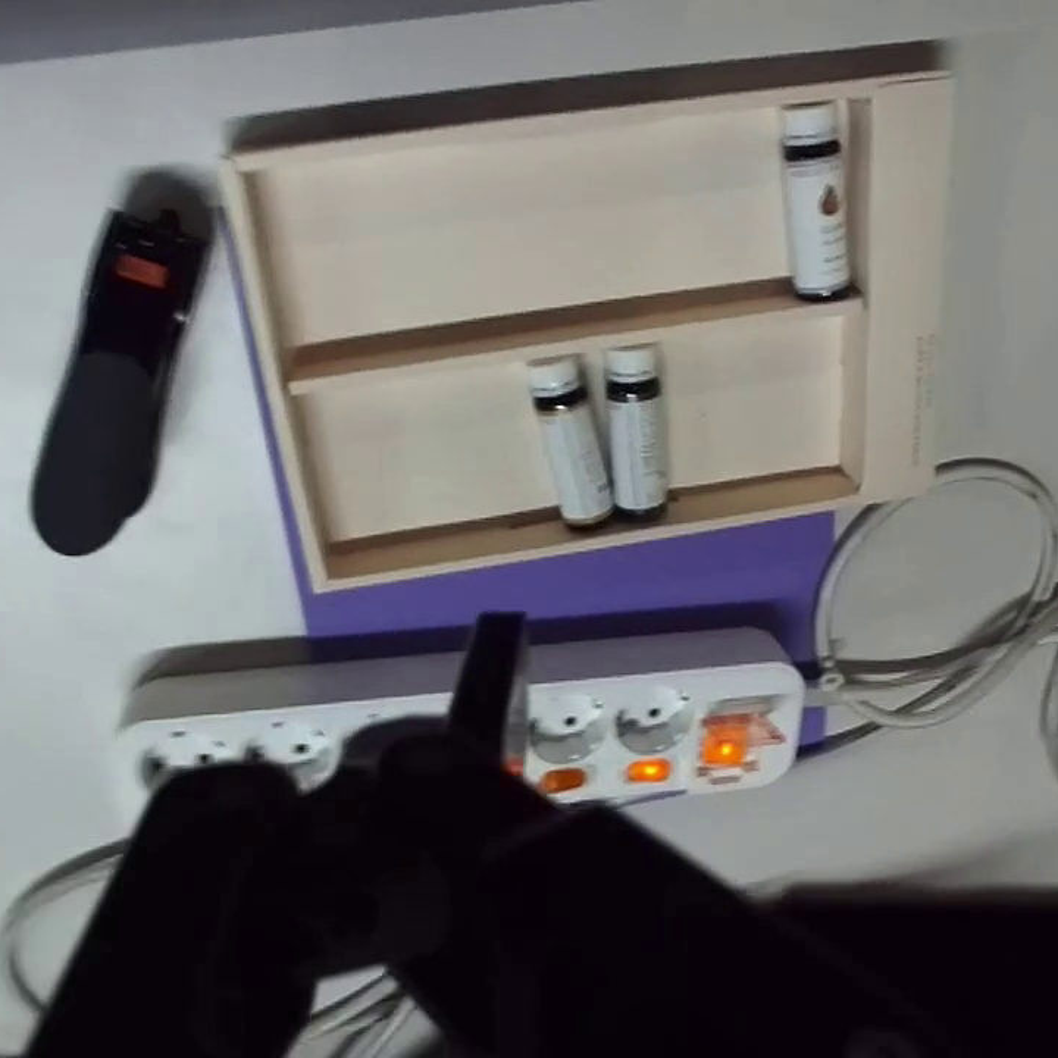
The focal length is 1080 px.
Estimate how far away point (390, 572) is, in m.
0.469
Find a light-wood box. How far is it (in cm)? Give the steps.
Position in the image: (463, 247)
Edge pixels: (257, 361), (940, 254)
Span in the image = √((940 − 257)² + (361 − 254)²) = 691 px
Actual span ≈ 28.2 cm
Distance = focal length × actual span ÷ span in the image = 1080 × 28.2 ÷ 691 = 44.1 cm
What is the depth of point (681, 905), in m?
0.086
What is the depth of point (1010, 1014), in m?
0.083
